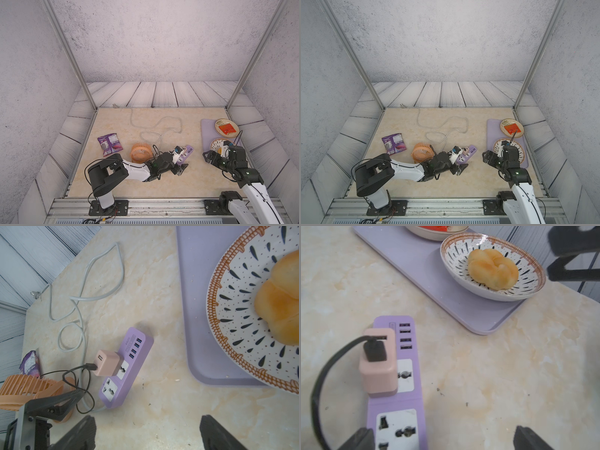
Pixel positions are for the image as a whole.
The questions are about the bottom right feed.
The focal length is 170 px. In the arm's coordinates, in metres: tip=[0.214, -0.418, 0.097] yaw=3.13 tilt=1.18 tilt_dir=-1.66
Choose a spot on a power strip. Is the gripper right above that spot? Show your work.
Power strip: at (395, 403)
Spot straight below the gripper: (424, 442)
Offset right in the image ≈ -0.025 m
Offset up in the image ≈ 0.026 m
Image right, in the arm's axes = (cos(yaw), sin(yaw)) = (cos(3.13), sin(3.13)) = (-1.000, 0.012)
Image up, in the arm's axes = (-sin(yaw), cos(yaw)) = (-0.012, -1.000)
Move = offset right · image right + offset up · image up = -0.025 · (-1.000, 0.012) + 0.026 · (-0.012, -1.000) = (0.025, -0.026) m
New position = tip + move = (0.214, -0.418) + (0.025, -0.026) = (0.239, -0.444) m
Length of the move = √(0.025² + (-0.026)²) = 0.036 m
Lined up (within 0.02 m)? 0.036 ≥ 0.02, so no
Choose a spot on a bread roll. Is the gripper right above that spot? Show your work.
Bread roll: at (493, 271)
Spot straight below the gripper: (424, 442)
Offset right in the image ≈ 0.107 m
Offset up in the image ≈ 0.237 m
Image right, in the arm's axes = (cos(yaw), sin(yaw)) = (cos(3.13), sin(3.13)) = (-1.000, 0.012)
Image up, in the arm's axes = (-sin(yaw), cos(yaw)) = (-0.012, -1.000)
Move = offset right · image right + offset up · image up = 0.107 · (-1.000, 0.012) + 0.237 · (-0.012, -1.000) = (-0.110, -0.236) m
New position = tip + move = (0.214, -0.418) + (-0.110, -0.236) = (0.104, -0.654) m
Length of the move = √((-0.110)² + (-0.236)²) = 0.260 m
Lined up (within 0.02 m)? 0.260 ≥ 0.02, so no
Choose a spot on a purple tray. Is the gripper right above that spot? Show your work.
Purple tray: at (414, 261)
Spot straight below the gripper: (424, 442)
Offset right in the image ≈ -0.028 m
Offset up in the image ≈ 0.282 m
Image right, in the arm's axes = (cos(yaw), sin(yaw)) = (cos(3.13), sin(3.13)) = (-1.000, 0.012)
Image up, in the arm's axes = (-sin(yaw), cos(yaw)) = (-0.012, -1.000)
Move = offset right · image right + offset up · image up = -0.028 · (-1.000, 0.012) + 0.282 · (-0.012, -1.000) = (0.025, -0.282) m
New position = tip + move = (0.214, -0.418) + (0.025, -0.282) = (0.239, -0.700) m
Length of the move = √(0.025² + (-0.282)²) = 0.283 m
Lined up (within 0.02 m)? 0.283 ≥ 0.02, so no
